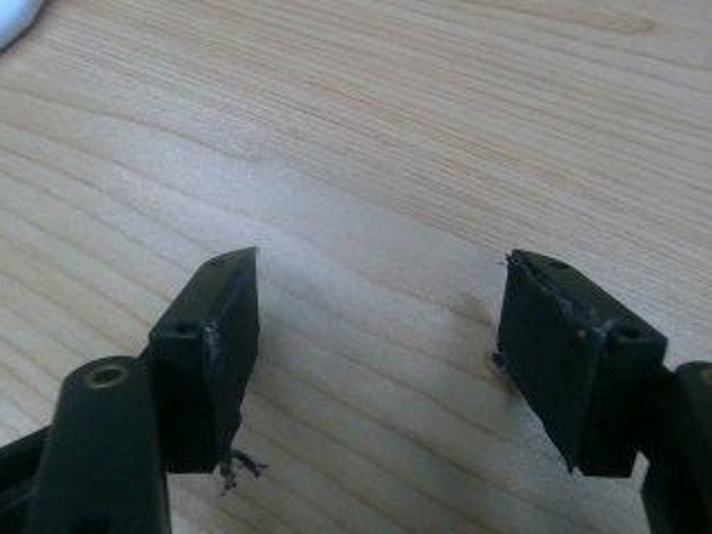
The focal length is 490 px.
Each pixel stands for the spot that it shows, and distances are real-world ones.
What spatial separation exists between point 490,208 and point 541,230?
0.044ft

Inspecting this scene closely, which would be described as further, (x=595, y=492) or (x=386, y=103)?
(x=386, y=103)

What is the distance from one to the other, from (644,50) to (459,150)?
7.0 centimetres

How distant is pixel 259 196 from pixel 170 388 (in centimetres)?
6.7

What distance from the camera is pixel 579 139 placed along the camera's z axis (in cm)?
13.4

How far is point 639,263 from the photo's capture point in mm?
120

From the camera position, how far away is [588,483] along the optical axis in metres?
0.099

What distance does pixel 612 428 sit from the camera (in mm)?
69

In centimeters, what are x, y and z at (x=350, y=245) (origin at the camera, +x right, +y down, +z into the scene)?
(-0.2, -0.5, 11.8)

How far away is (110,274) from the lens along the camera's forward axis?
4.43 inches

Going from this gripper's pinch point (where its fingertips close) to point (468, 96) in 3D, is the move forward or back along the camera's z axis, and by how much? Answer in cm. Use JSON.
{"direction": "forward", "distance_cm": 2.6}

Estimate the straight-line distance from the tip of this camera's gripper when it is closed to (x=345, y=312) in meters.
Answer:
0.007

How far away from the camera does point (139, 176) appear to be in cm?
12.4

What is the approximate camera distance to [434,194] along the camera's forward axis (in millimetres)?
125

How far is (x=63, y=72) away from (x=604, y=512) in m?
0.176

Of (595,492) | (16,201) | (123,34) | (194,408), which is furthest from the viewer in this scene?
(123,34)

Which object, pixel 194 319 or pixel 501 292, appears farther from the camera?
pixel 501 292

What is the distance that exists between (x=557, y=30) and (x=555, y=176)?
0.180 ft

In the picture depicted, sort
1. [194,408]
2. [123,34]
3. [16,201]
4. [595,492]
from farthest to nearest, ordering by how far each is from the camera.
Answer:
1. [123,34]
2. [16,201]
3. [595,492]
4. [194,408]

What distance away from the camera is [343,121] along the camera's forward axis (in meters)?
0.133

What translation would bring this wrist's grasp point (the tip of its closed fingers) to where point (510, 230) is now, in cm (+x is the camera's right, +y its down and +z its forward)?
(3.5, -1.6, 0.9)

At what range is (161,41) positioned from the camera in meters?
0.143

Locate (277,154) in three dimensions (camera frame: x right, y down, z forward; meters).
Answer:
(-0.021, -0.030, 0.128)

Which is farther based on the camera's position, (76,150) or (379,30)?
(379,30)

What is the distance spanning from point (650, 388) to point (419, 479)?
4.9cm

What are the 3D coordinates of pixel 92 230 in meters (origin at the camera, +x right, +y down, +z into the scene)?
(-0.066, -0.009, 0.117)

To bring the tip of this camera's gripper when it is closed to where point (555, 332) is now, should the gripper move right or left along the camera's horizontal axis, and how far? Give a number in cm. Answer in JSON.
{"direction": "right", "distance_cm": 2.7}
